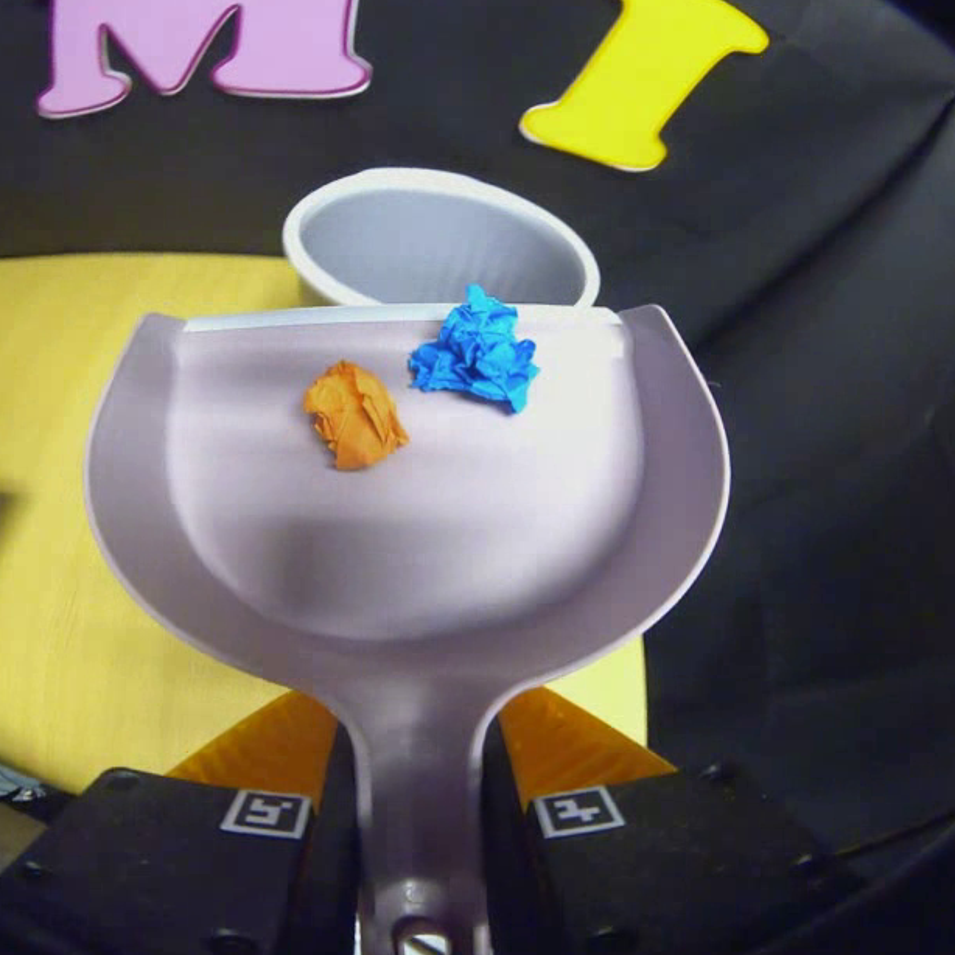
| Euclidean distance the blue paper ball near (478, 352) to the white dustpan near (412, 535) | 7.8 centimeters. |
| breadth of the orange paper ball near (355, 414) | 3.0 centimeters. |
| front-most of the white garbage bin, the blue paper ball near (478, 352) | The blue paper ball. |
